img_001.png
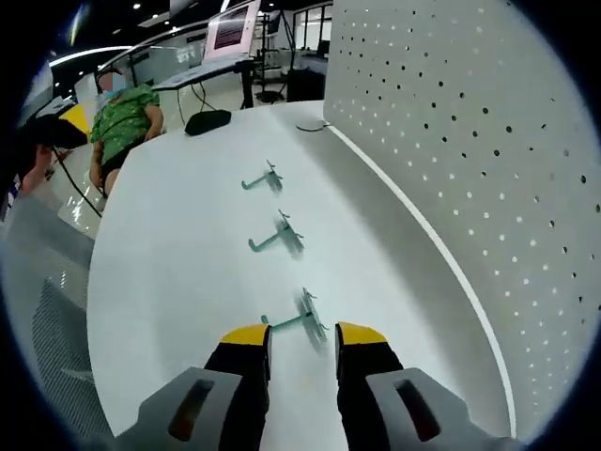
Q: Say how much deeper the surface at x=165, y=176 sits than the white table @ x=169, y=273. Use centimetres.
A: around 8.4 centimeters
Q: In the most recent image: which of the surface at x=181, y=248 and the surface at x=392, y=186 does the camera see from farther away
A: the surface at x=392, y=186
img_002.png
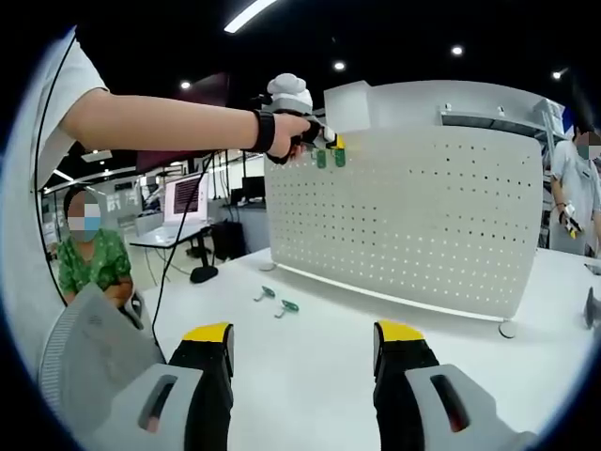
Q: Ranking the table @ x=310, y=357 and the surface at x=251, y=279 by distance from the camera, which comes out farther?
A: the surface at x=251, y=279
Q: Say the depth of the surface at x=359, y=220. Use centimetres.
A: around 42.2 centimeters
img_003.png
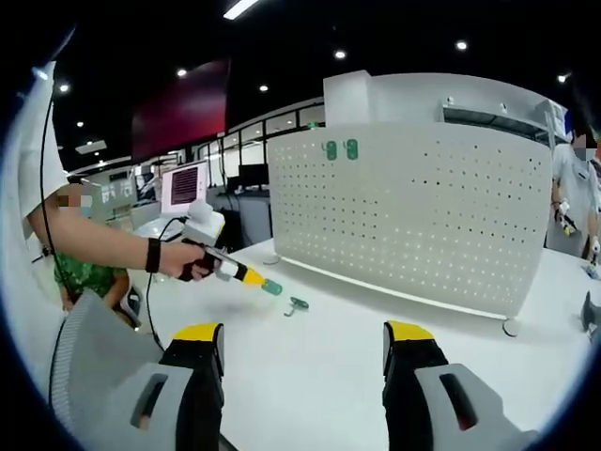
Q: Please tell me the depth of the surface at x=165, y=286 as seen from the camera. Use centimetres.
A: around 44.5 centimeters
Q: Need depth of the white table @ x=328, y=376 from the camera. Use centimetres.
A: around 23.0 centimeters
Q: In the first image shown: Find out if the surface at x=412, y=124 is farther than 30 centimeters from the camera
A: no
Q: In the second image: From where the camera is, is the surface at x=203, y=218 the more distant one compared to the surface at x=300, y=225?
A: yes
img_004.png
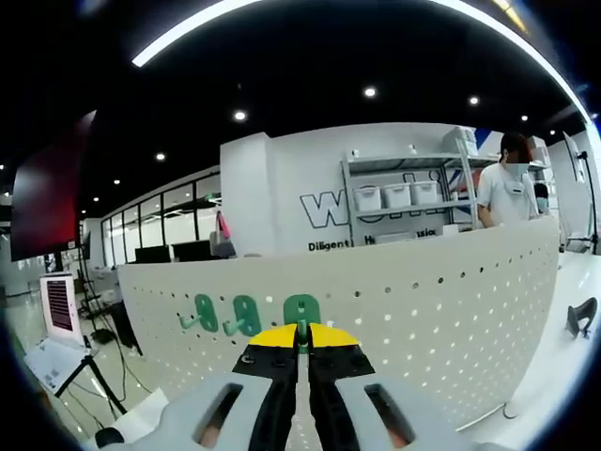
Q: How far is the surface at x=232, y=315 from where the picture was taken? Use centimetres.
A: around 17.6 centimeters
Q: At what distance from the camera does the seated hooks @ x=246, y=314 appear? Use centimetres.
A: around 17.3 centimeters
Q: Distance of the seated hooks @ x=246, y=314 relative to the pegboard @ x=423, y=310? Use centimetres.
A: around 16.3 centimeters
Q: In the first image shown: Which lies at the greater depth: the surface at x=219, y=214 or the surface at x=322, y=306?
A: the surface at x=219, y=214
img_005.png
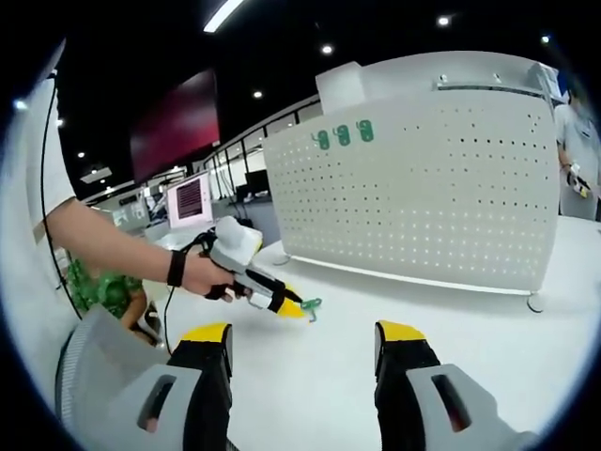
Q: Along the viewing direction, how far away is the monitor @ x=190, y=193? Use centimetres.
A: around 79.3 centimeters
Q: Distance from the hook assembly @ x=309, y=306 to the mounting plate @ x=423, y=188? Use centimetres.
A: around 30.5 centimeters
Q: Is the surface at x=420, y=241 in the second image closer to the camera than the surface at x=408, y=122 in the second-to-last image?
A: yes
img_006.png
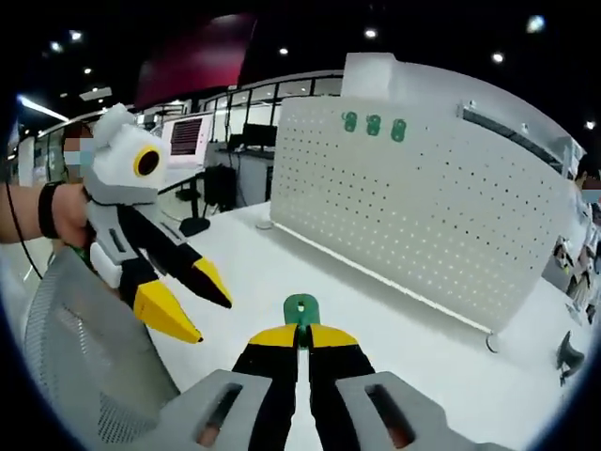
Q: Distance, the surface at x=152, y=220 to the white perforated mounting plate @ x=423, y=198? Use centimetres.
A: around 40.0 centimeters
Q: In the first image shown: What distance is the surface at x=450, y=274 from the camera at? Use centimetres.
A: around 17.0 centimeters
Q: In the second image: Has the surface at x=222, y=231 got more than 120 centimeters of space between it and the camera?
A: yes
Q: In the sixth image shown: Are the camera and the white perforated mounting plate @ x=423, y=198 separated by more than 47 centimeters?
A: no
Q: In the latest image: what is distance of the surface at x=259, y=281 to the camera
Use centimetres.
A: around 37.1 centimeters
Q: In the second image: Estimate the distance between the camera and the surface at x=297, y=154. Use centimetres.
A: around 31.5 centimeters
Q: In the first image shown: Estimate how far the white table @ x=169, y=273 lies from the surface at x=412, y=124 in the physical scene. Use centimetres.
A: around 29.2 centimeters
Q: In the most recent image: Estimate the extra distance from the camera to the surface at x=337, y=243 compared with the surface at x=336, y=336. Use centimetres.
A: around 38.2 centimeters
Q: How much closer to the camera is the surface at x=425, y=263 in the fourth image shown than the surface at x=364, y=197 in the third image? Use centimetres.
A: 25.9 centimeters
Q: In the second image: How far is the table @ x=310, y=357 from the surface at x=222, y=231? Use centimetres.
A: around 261.6 centimeters
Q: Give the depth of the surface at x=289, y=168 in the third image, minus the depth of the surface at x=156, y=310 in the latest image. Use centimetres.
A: 42.6 centimeters
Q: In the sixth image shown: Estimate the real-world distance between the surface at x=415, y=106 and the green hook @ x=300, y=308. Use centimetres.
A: around 37.2 centimeters
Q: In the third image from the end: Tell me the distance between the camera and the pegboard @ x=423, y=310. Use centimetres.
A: around 14.4 centimeters
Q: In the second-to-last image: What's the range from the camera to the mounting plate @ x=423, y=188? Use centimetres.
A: around 30.2 centimeters
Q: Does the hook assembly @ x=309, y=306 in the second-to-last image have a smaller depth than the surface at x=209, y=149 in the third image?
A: yes
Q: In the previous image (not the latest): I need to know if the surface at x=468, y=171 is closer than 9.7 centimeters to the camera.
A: no
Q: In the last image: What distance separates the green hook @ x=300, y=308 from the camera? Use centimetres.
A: around 13.6 centimeters
